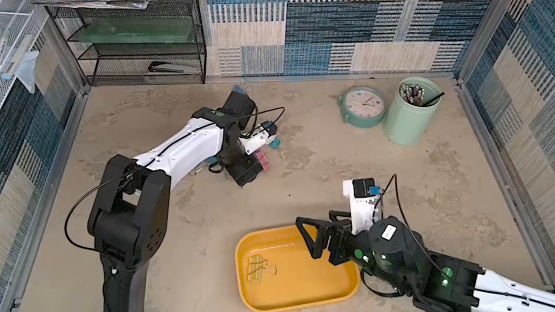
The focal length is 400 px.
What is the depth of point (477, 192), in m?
0.99
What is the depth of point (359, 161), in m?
1.04
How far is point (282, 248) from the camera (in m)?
0.89
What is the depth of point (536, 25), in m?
0.94
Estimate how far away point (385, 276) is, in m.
0.61
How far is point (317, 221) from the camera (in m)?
0.67
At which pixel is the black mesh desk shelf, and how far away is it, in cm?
(140, 26), 109.3 cm
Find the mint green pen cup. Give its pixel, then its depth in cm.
(407, 124), 103.3 cm
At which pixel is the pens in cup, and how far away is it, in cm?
(415, 95), 95.1 cm
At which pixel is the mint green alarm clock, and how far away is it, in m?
(359, 107), 1.125 m
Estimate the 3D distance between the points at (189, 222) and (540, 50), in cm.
91.3
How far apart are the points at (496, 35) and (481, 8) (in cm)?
8.6
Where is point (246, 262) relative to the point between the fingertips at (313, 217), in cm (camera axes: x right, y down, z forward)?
-13.0, 12.7, 11.2
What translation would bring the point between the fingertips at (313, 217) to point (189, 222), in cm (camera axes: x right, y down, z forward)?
-26.8, 5.8, 18.1
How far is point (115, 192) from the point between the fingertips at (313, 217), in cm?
37.9
